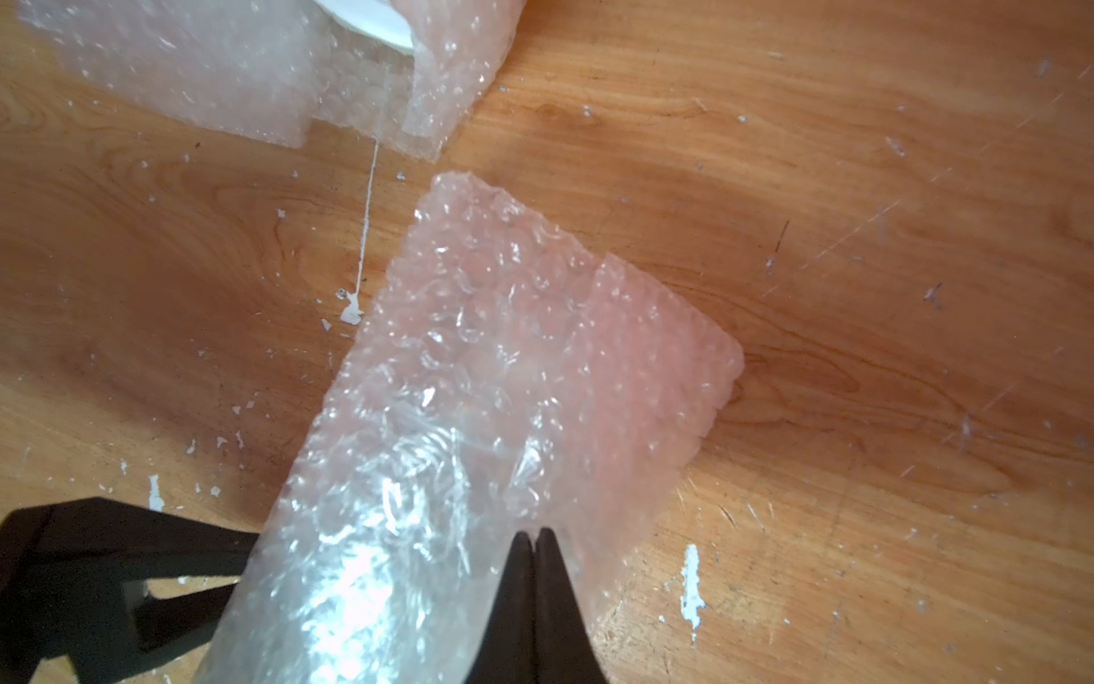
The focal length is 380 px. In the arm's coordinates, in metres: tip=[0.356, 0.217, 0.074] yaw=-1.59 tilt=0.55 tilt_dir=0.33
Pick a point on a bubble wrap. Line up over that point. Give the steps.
Bubble wrap: pixel (245, 67)
Where the gripper would land: (567, 478)
Error right in the image ≈ -0.115 m
Error up in the image ≈ 0.143 m
Image right, in the arm's axes = (cos(yaw), sin(yaw)) = (cos(-1.59), sin(-1.59)) = (-0.019, -1.000)
Image up, in the arm's axes = (-sin(yaw), cos(yaw)) = (1.000, -0.019)
Move = error right × image right + error up × image up = -0.115 × (-0.019, -1.000) + 0.143 × (1.000, -0.019) = (0.145, 0.112) m
New position = tip + move = (0.356, 0.217) + (0.145, 0.112) = (0.501, 0.329) m
Length of the move = √(0.145² + 0.112²) = 0.183 m
Lined up to begin with (within 0.02 m)? 0.183 ≥ 0.02, so no
